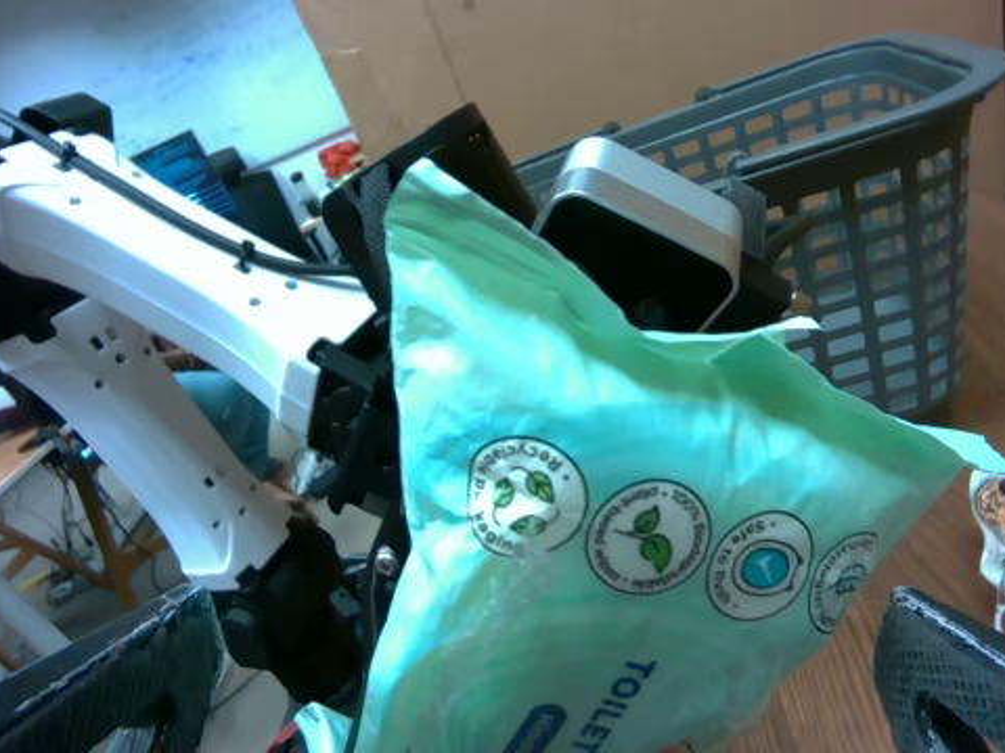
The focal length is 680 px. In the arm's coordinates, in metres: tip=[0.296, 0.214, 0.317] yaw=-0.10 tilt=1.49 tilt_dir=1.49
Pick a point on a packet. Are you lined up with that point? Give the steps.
Packet: pixel (664, 498)
Where the gripper would land if lowered straight down: (543, 621)
Gap right in the image ≈ 0.022 m
Gap up in the image ≈ -0.006 m, ignoring height (the point only appears above the landing spot because of the viewpoint)
Image right, in the arm's axes = (cos(yaw), sin(yaw)) = (cos(-0.10), sin(-0.10)) = (0.995, -0.100)
Image up, in the arm's axes = (-sin(yaw), cos(yaw)) = (0.100, 0.995)
Move = gap right × image right + gap up × image up = 0.022 × (0.995, -0.100) + (-0.006) × (0.100, 0.995) = (0.021, -0.008) m
Goal = tip + move = (0.296, 0.214) + (0.021, -0.008) = (0.317, 0.206) m
Length of the move = √(0.021² + (-0.008)²) = 0.022 m
Lined up (within 0.02 m)? 0.022 ≥ 0.02, so no
